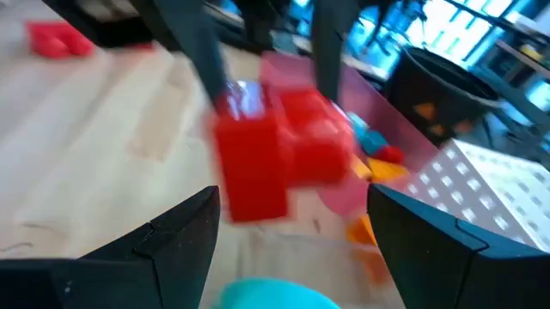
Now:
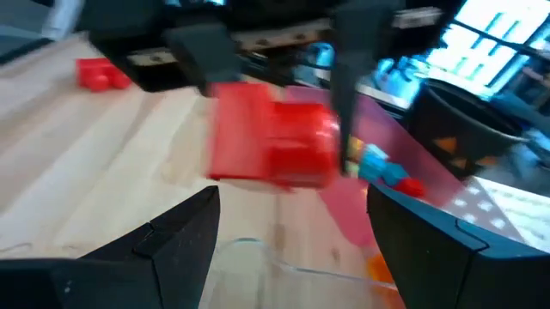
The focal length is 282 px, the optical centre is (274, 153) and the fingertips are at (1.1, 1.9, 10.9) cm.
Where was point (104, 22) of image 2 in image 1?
out of view
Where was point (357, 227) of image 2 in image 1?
[339, 197]
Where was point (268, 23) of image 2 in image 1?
out of view
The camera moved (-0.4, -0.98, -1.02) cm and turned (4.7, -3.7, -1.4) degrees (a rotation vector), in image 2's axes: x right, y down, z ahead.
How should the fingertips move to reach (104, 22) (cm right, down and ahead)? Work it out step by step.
In image 1: out of view, so can't triangulate
Estimated depth: about 13.0 cm
Right of the camera = (x - centre x) * depth / focal length = (104 - 274) * 13.0 / 282 = -7.8 cm
Down from the camera = (y - centre y) * depth / focal length = (22 - 153) * 13.0 / 282 = -6.0 cm
From the fingertips = (right, down, depth) - fingertips = (-7.8, -6.0, 13.0) - (1.1, 1.9, 10.9) = (-8.9, -7.9, 2.1) cm
Between the fingers? no
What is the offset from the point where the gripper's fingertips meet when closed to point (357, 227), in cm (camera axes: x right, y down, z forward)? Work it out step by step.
In image 1: (339, 197)
Lens distortion: small
With the camera's turn undone = (339, 197) rotated by (-4.7, 3.7, 1.4) degrees = (358, 224)
Parallax in y = 224 - 227 = -3 px, too small to triangulate
Estimated depth: about 32.7 cm
Right of the camera: about 9.8 cm
Down from the camera: about 8.7 cm
From the fingertips = (right, down, depth) - fingertips = (9.8, 8.7, 32.7) - (1.1, 1.9, 10.9) = (8.7, 6.8, 21.8) cm
Between the fingers? no
